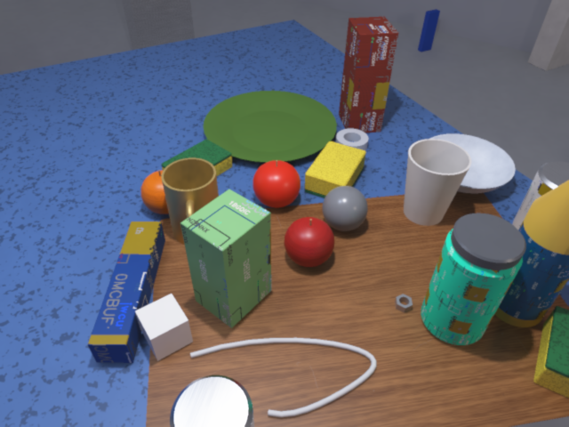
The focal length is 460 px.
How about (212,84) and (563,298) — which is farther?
(212,84)

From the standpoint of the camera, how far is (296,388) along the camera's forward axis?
50.5cm

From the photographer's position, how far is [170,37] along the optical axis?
2.470 m

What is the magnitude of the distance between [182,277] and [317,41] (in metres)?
0.831

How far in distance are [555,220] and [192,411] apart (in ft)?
1.292

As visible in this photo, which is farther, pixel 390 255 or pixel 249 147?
pixel 249 147

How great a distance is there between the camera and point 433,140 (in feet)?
2.221

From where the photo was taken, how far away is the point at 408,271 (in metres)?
0.630

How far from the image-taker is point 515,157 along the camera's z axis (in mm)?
2102

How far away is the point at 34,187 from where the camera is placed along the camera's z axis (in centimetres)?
75.3

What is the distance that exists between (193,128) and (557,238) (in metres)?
0.650

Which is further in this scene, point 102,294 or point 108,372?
point 102,294

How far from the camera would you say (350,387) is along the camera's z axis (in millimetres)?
501

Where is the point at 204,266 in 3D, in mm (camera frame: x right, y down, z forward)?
(-89, 59, 513)

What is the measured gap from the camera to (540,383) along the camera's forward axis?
50.8 cm

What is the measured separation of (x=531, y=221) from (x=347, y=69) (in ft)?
1.542

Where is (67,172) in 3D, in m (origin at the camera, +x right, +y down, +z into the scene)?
(-0.373, -0.071, 0.784)
